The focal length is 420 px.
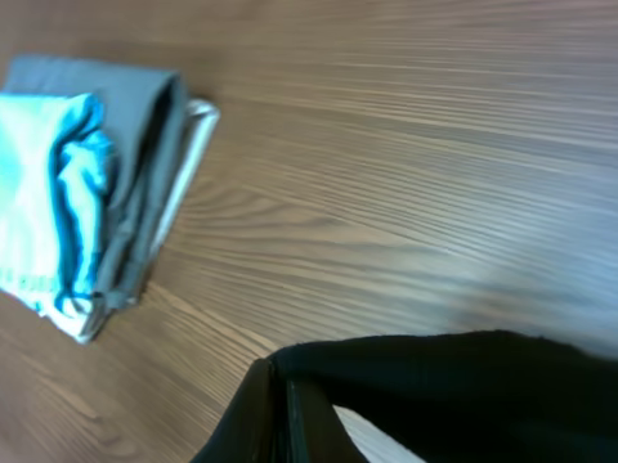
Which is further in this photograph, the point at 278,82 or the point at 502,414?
the point at 278,82

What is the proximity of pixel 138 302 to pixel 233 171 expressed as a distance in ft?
0.58

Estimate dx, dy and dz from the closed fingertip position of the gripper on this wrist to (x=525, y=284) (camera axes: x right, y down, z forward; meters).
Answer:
(0.149, 0.001, 0.190)

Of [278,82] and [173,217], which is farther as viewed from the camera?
[173,217]

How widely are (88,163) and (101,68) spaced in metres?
0.12

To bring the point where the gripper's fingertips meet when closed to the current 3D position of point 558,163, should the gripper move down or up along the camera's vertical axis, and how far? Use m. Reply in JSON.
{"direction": "up", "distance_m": 0.079}

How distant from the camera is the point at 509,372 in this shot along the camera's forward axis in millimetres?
273

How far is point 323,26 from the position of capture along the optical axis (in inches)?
15.28

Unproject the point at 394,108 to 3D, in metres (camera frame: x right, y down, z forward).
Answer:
(0.069, -0.100, 0.344)

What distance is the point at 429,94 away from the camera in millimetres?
333

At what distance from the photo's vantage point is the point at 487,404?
27.4cm

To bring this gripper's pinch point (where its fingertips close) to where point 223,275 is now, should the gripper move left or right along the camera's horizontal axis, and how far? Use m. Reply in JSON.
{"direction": "left", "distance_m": 0.075}

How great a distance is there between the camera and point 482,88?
1.038 ft

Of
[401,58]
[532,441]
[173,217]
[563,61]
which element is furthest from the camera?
[173,217]

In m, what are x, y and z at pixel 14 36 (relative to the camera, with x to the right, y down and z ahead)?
(-0.502, -0.334, 0.672)

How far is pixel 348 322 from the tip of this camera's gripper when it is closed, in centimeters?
24.5

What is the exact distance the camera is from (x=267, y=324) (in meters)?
0.37

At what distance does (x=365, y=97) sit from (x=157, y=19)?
311mm

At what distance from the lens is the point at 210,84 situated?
1.452ft

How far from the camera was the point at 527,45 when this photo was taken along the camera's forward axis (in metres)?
0.31

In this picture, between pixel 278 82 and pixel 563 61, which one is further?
pixel 278 82

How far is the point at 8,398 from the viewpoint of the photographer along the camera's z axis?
524mm

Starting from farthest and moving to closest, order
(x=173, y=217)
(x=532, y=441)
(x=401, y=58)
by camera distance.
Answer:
(x=173, y=217) → (x=401, y=58) → (x=532, y=441)

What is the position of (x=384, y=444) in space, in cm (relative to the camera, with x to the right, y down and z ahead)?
(5.4, 15.5, 30.8)

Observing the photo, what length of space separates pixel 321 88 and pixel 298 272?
6.57 inches

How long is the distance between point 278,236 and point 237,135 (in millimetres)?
116

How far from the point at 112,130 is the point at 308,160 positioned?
185 mm
